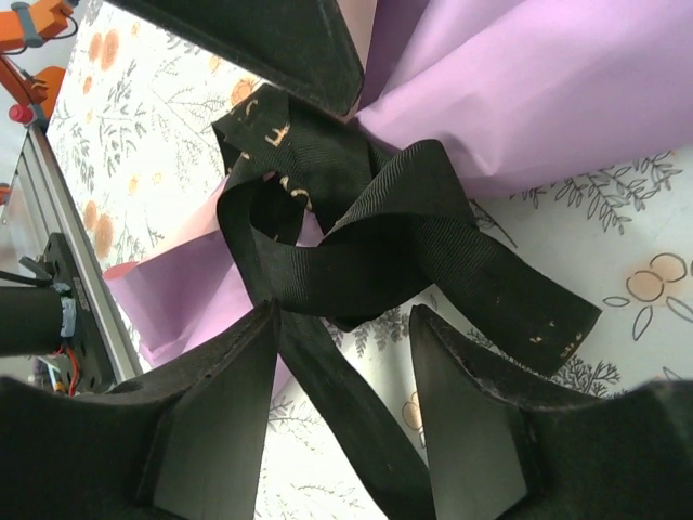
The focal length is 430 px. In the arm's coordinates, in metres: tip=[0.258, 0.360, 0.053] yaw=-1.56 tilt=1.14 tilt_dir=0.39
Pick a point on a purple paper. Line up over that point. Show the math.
Purple paper: pixel (537, 92)
Where the gripper would land: (343, 313)
Gap right in the image ≈ 0.072 m
Gap up in the image ≈ 0.052 m
Image right, in the arm's axes = (cos(yaw), sin(yaw)) = (cos(-1.56), sin(-1.56)) = (0.011, -1.000)
Image up, in the arm's axes = (-sin(yaw), cos(yaw)) = (1.000, 0.011)
Move = gap right * image right + gap up * image up = 0.072 * (0.011, -1.000) + 0.052 * (1.000, 0.011) = (0.053, -0.071) m
New position = tip + move = (0.258, 0.360) + (0.053, -0.071) = (0.311, 0.289) m
Length of the move = sqrt(0.053^2 + (-0.071)^2) = 0.089 m
Lined up already (within 0.02 m)? 0.089 >= 0.02, so no
